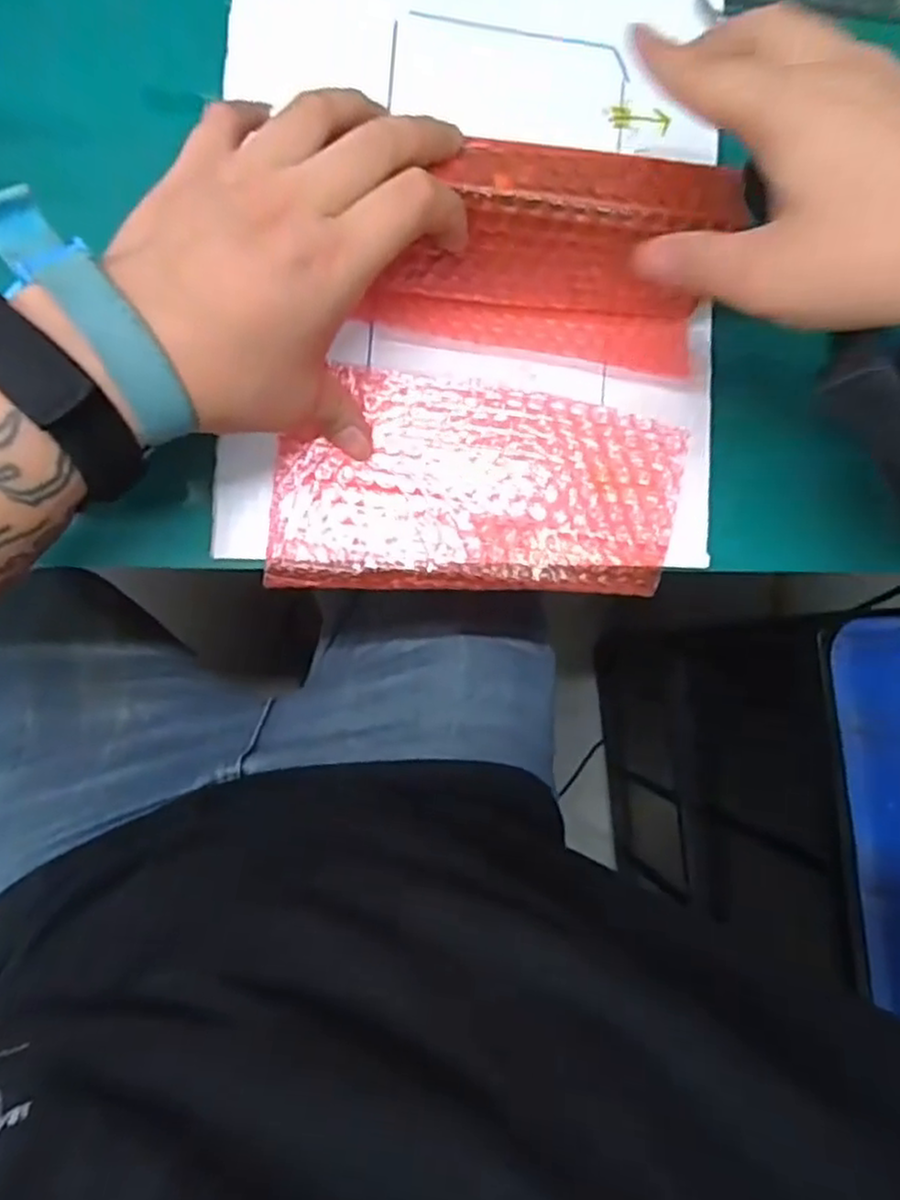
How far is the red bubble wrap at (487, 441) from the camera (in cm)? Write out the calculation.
Opposite edges: (268, 584), (735, 177)
Actual size ≈ 28.0 cm
Size in pixels = √((735 − 268)² + (584 − 177)²) = 619 px
Focal length ≈ 710 px
Distance = focal length × actual size ÷ size in pixels = 710 × 28.0 ÷ 619 = 32.1 cm
